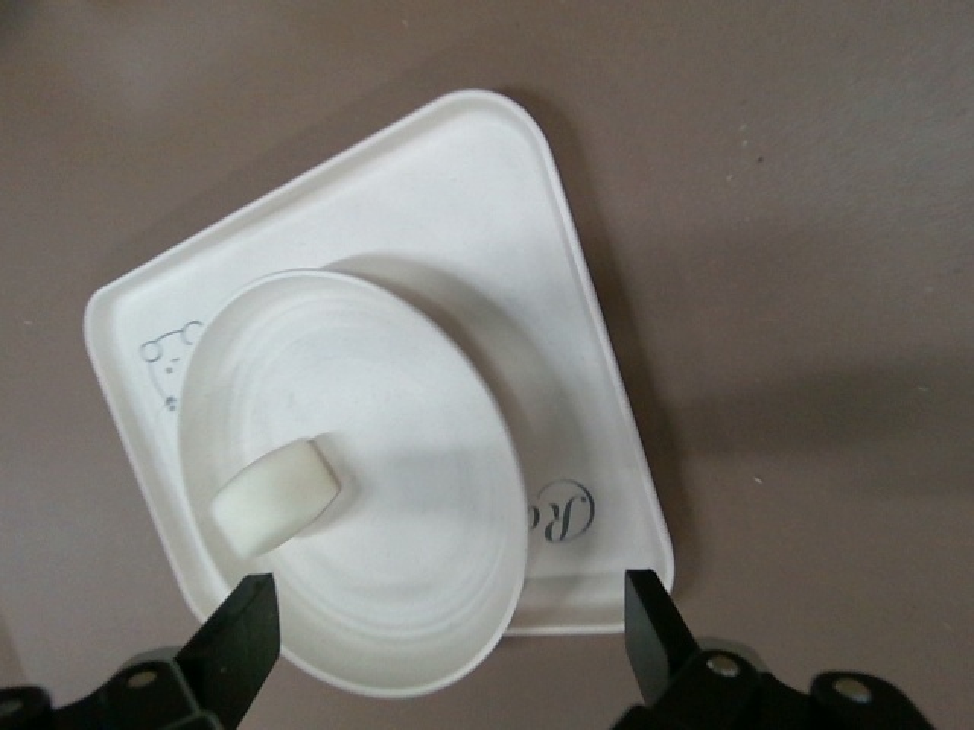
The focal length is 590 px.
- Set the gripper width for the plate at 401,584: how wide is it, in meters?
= 0.190
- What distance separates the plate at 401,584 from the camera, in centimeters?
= 29.5
